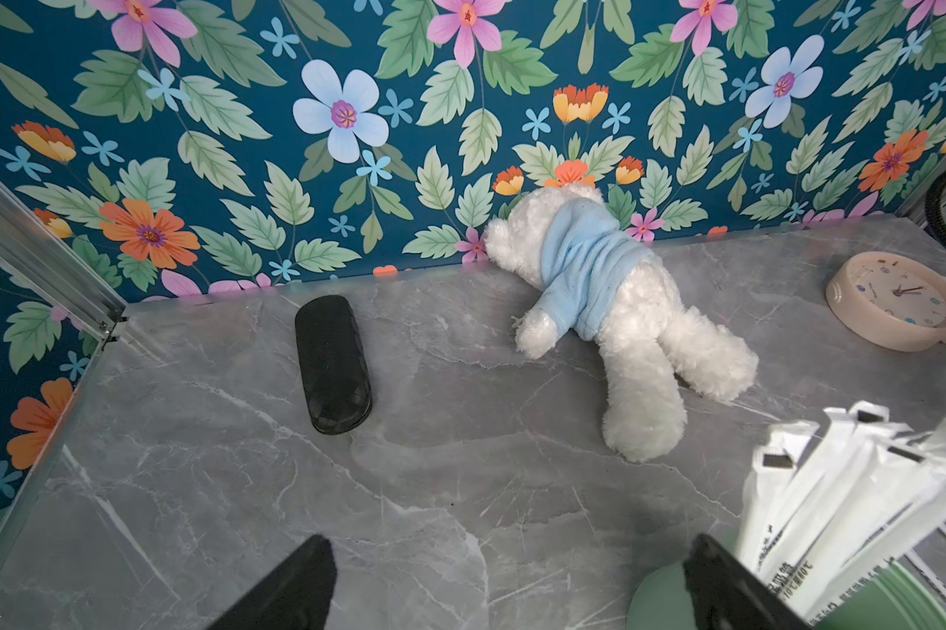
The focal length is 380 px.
Does the gripper lie to the right of the fluffy white bear in the frame? (yes/no)
No.
Would the blue sweater at x=588, y=254 have to move left to line up with the gripper? (yes/no)
Yes.
